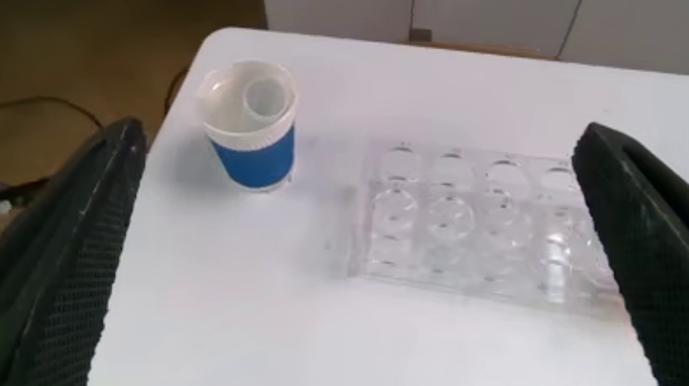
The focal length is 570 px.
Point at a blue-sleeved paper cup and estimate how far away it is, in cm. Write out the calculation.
Location: (249, 91)
Endpoints: (248, 62), (248, 187)
Size in pixels = 187 − 62 = 125 px
True size ≈ 10.2 cm
Distance from the camera = focal length × true size / size in pixels = 570 × 10.2 / 125 = 46.5 cm
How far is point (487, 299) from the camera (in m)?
0.413
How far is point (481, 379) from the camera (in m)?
0.381
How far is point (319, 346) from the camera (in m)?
0.403
